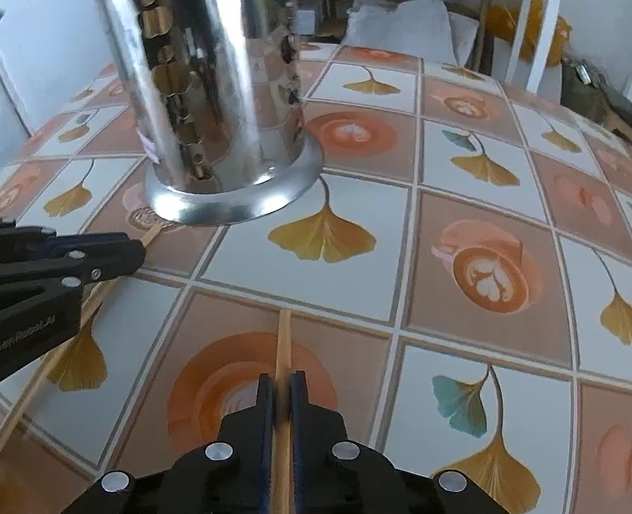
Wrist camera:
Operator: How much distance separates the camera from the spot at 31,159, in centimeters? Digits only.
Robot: 26.1
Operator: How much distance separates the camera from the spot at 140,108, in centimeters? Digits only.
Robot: 14.1
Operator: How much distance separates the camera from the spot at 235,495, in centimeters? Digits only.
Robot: 6.0
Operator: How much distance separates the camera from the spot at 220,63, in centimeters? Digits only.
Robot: 12.4
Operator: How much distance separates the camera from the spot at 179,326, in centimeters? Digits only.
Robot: 14.0
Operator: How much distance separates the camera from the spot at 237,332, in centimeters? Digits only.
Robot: 13.9
